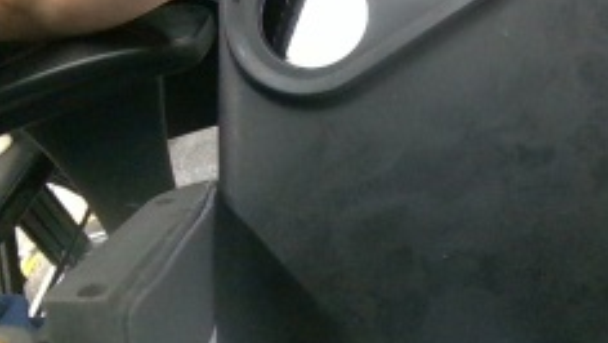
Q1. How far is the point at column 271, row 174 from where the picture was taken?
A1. It's roughly 8.1 centimeters from the lens.

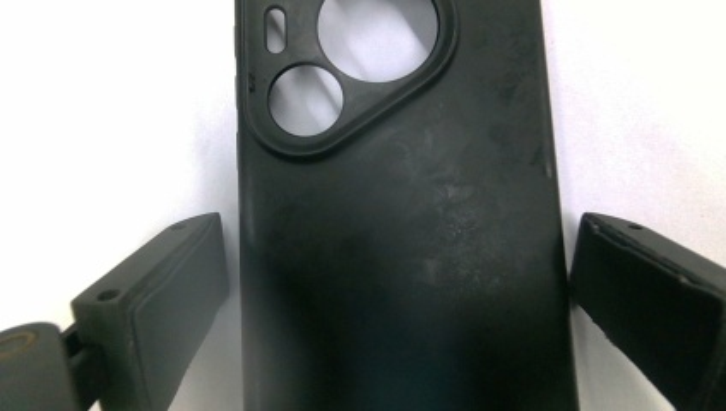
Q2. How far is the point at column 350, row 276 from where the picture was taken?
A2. It's roughly 8.7 centimeters from the lens.

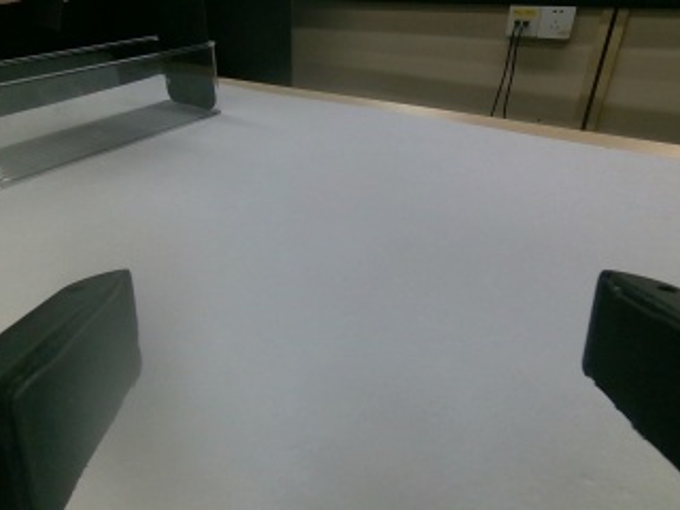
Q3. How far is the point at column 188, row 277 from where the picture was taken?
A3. It's roughly 24.6 centimeters from the lens.

